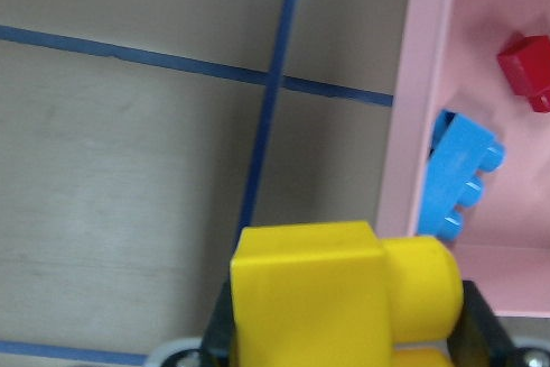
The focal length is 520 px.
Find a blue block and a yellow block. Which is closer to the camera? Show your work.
Blue block: pixel (465, 147), depth ≈ 40.1 cm
Yellow block: pixel (328, 295), depth ≈ 12.4 cm
Comparison: 12.4 < 40.1
Closer to the camera: yellow block
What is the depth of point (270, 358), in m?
0.124
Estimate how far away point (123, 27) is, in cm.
38.8
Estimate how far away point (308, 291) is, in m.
0.123
